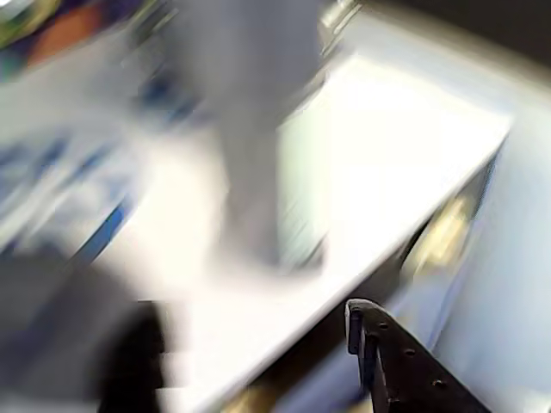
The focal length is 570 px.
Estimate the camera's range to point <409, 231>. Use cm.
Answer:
22.0 cm from the camera.
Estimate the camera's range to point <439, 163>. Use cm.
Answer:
24.2 cm from the camera.
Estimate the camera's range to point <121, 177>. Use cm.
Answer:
23.2 cm from the camera.
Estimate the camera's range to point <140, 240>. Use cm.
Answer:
20.9 cm from the camera.
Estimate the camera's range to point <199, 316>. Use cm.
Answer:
18.7 cm from the camera.
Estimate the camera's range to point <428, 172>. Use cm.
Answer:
23.8 cm from the camera.
